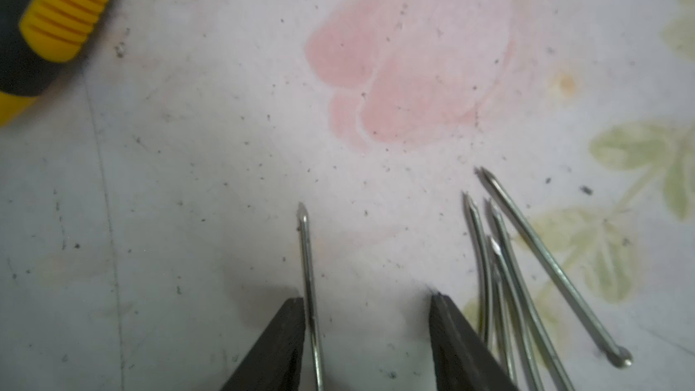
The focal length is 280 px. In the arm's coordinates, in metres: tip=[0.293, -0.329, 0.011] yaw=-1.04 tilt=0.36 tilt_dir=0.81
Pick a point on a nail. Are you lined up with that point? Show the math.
Nail: at (312, 318)
Where the gripper would land: (367, 306)
Error right in the picture: about -0.020 m
Error up in the picture: about -0.004 m
Picture right, in the arm's axes = (cos(yaw), sin(yaw)) = (cos(-1.04), sin(-1.04)) = (0.506, -0.862)
Picture up, in the arm's axes = (-sin(yaw), cos(yaw)) = (0.862, 0.506)
Move = error right * picture right + error up * picture up = -0.020 * (0.506, -0.862) + (-0.004) * (0.862, 0.506) = (-0.014, 0.015) m
New position = tip + move = (0.293, -0.329) + (-0.014, 0.015) = (0.279, -0.314) m
Distance to move = sqrt((-0.014)^2 + 0.015^2) = 0.021 m
Lined up (within 0.02 m)? 0.021 >= 0.02, so no
